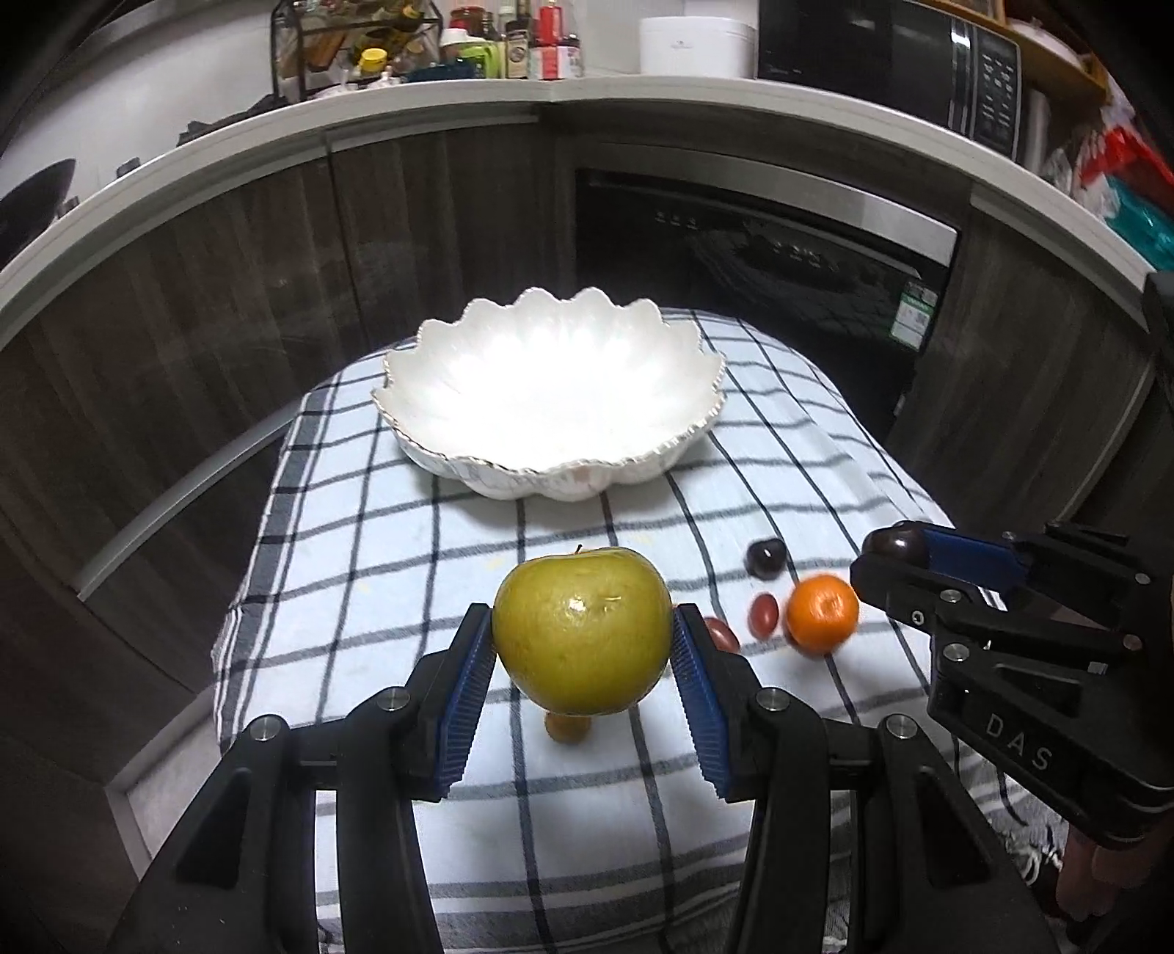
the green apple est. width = 0.04 m
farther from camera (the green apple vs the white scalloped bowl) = The white scalloped bowl
